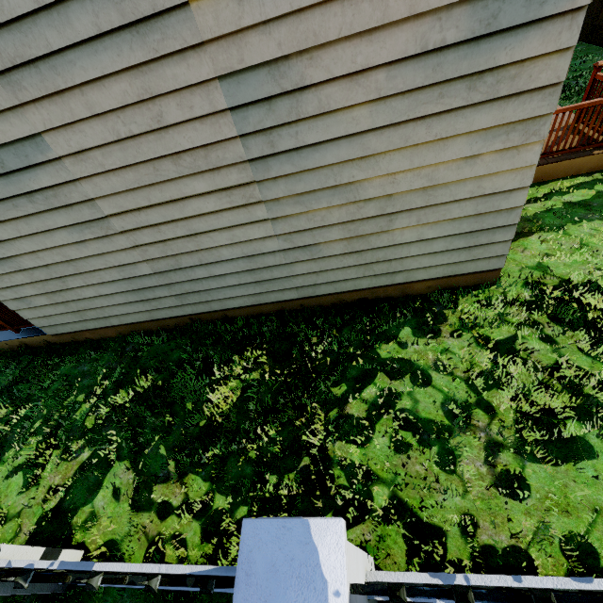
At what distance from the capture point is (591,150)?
18.2 feet

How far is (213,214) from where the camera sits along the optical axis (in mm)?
3781

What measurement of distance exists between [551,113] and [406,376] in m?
3.14

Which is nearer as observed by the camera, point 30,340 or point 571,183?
point 571,183

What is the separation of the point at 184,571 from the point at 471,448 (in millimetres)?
2930

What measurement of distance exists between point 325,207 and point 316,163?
0.56 m

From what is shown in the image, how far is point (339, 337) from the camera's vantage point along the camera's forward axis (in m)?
4.60

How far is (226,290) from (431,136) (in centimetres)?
340

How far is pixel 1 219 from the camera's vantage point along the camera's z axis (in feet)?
12.8

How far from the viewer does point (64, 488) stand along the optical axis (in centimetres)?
407

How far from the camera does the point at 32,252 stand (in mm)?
4316

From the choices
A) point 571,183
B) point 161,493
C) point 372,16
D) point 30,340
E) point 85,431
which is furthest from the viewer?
point 30,340

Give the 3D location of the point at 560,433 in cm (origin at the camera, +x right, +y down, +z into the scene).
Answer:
(270, 138, 314)

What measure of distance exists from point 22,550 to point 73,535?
0.74 m

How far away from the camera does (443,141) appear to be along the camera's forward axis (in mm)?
3082

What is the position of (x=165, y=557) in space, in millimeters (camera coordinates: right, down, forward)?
(-1475, 2771, 3266)

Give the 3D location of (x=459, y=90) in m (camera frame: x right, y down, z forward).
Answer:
(1.44, -1.92, 2.75)

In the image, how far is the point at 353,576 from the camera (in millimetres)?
1539

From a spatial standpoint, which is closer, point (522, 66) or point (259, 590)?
point (259, 590)

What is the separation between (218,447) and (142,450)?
118cm

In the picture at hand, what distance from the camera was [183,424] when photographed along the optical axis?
4.27m

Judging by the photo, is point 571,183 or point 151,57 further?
point 571,183

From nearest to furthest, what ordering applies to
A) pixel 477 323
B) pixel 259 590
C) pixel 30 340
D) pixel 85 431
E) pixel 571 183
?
pixel 259 590, pixel 477 323, pixel 85 431, pixel 571 183, pixel 30 340
